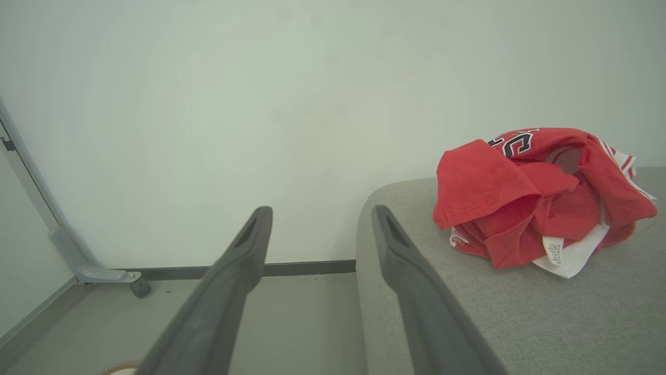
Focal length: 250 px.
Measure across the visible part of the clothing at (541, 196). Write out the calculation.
Physical size ≈ 12.8 cm
Edges: (530, 128), (548, 236)
Size in pixels = sqrt((548 - 530)^2 + (236 - 128)^2) = 109 px
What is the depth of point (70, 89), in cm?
56.6
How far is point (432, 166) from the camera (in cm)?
63.8
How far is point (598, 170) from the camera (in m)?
0.250
